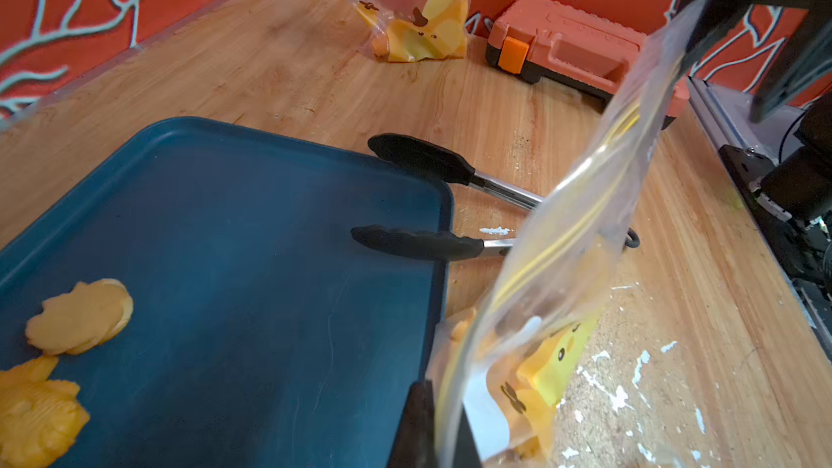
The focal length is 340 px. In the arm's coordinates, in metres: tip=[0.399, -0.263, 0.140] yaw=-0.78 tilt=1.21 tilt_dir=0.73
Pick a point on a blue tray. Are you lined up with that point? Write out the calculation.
Blue tray: pixel (242, 396)
Going straight down, the gripper lands at: (409, 462)
Error right in the image ≈ -0.095 m
Error up in the image ≈ 0.026 m
Image right, in the arm's axes = (cos(yaw), sin(yaw)) = (cos(-0.78), sin(-0.78)) = (0.711, -0.703)
Image up, in the arm's axes = (-sin(yaw), cos(yaw)) = (0.703, 0.711)
Move = error right · image right + error up · image up = -0.095 · (0.711, -0.703) + 0.026 · (0.703, 0.711) = (-0.049, 0.085) m
Target = tip + move = (0.399, -0.263) + (-0.049, 0.085) = (0.350, -0.178) m
Distance to move = √((-0.049)² + 0.085²) = 0.098 m
Lined up (within 0.02 m)? 0.098 ≥ 0.02, so no
